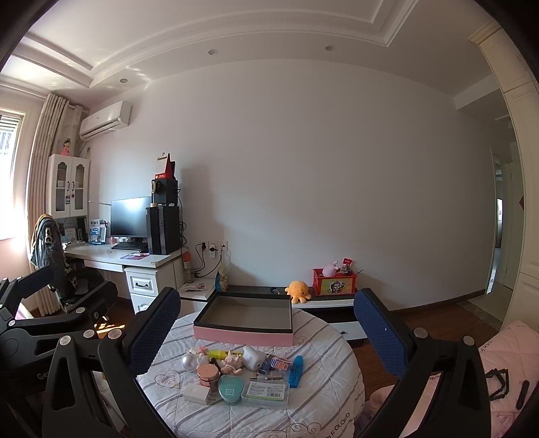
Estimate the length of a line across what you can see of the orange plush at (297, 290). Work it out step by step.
Physical size ≈ 18.6 cm
Endpoints: (292, 281), (305, 303)
Size in the image = sqrt((305 - 292)^2 + (303 - 281)^2) = 26 px
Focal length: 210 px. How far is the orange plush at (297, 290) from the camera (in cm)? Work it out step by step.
Distance = focal length * physical size / size in the image = 210 * 18.6 / 26 = 150.2 cm
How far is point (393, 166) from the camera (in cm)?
161.4
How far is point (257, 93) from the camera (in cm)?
162.8
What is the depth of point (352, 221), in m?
1.685
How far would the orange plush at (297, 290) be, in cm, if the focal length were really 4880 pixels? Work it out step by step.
Distance = focal length * physical size / size in the image = 4880 * 18.6 / 26 = 3491.1 cm
